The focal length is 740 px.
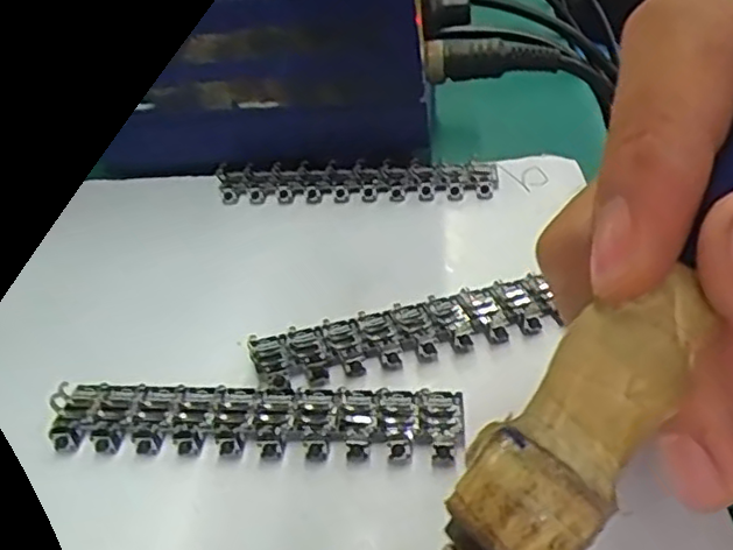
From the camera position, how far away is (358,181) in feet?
0.943

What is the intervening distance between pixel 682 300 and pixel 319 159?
0.660 feet

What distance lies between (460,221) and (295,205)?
6.4 centimetres

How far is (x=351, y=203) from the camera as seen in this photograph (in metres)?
0.283

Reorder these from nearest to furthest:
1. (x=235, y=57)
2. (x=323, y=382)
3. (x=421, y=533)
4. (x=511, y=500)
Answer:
(x=511, y=500), (x=421, y=533), (x=323, y=382), (x=235, y=57)

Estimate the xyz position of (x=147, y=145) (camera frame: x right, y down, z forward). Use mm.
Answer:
(-89, -53, 300)

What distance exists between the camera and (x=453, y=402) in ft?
0.655

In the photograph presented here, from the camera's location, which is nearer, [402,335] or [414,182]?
[402,335]

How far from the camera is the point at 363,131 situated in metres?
0.294

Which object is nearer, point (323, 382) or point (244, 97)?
point (323, 382)

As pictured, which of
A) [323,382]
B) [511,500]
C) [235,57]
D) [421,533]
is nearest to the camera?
[511,500]

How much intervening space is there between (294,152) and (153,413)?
0.430ft

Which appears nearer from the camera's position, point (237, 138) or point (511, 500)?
point (511, 500)

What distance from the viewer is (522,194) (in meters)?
0.281

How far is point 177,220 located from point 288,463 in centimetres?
14.2

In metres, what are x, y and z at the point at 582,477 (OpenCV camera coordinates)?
(0.032, 0.030, 0.108)

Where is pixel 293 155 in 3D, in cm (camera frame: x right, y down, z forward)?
(-2.9, -4.8, 29.5)

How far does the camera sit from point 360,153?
0.295 m

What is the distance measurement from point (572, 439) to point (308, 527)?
8.7cm

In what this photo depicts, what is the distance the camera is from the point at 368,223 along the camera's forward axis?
283 millimetres

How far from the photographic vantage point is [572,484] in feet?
0.352

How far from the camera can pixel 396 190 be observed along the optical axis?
0.282m

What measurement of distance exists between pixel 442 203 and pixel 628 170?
164 mm
